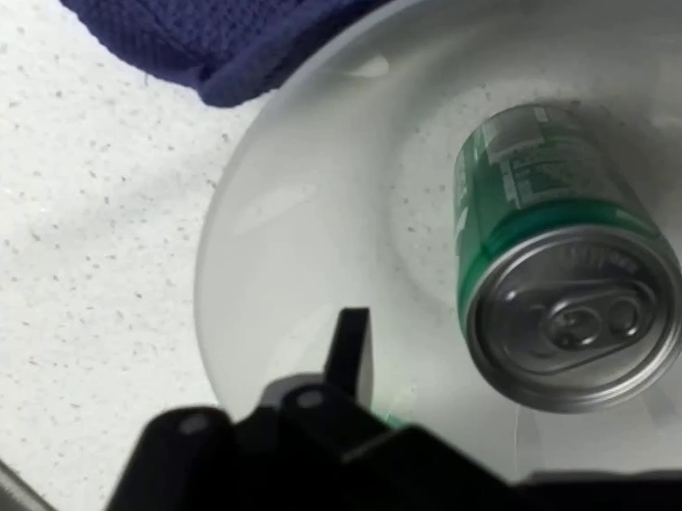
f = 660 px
When the spot at (629, 270) and the spot at (428, 510) are compared by camera distance, the farther is the spot at (629, 270).
Of the spot at (490, 250) and the spot at (284, 357), the shallower in depth is the spot at (490, 250).
The depth of the spot at (472, 18) is 8.3in.
